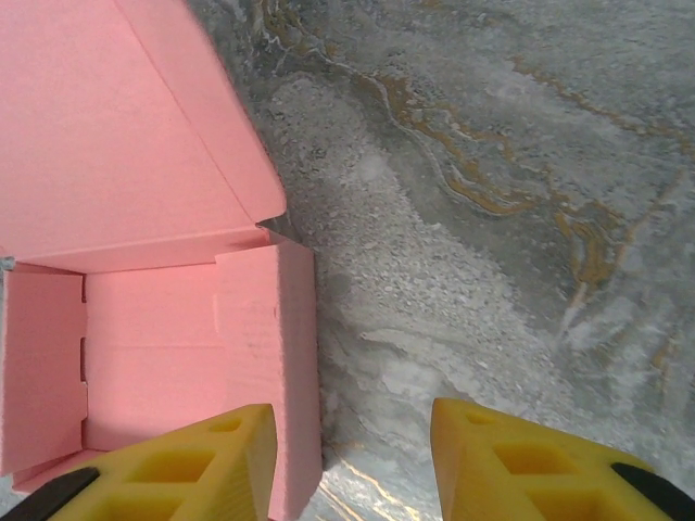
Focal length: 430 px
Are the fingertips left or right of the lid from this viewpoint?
Right.
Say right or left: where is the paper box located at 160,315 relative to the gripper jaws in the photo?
Left.
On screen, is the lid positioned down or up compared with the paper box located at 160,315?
Up.
